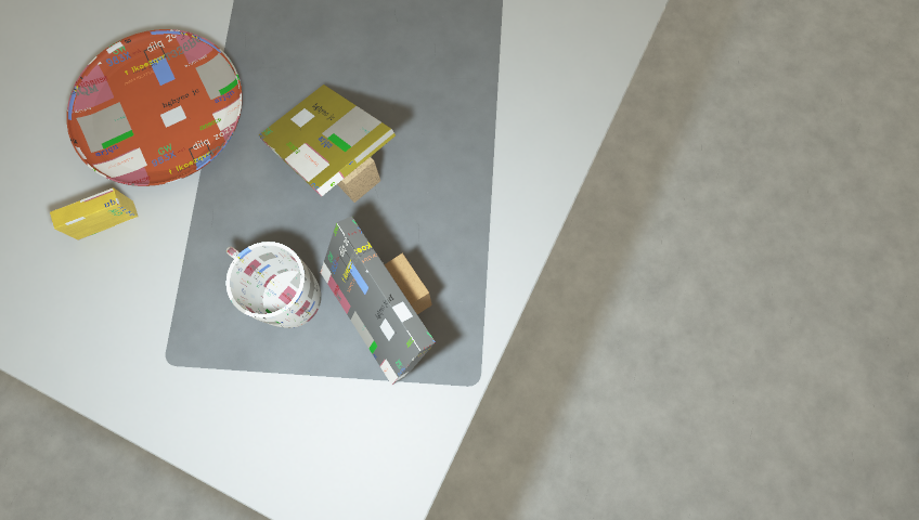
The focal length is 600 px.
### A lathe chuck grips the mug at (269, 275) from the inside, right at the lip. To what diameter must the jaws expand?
approx. 78 millimeters

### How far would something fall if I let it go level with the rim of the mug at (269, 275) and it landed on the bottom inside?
approx. 102 millimeters

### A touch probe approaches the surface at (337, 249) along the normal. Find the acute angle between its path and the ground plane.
approx. 24°

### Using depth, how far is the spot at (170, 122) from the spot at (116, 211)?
approx. 147 millimeters

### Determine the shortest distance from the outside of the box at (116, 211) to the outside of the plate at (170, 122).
approx. 16 millimeters

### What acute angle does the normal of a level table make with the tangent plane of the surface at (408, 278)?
approx. 90°

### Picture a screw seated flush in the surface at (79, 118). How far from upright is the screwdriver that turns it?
approx. 24°

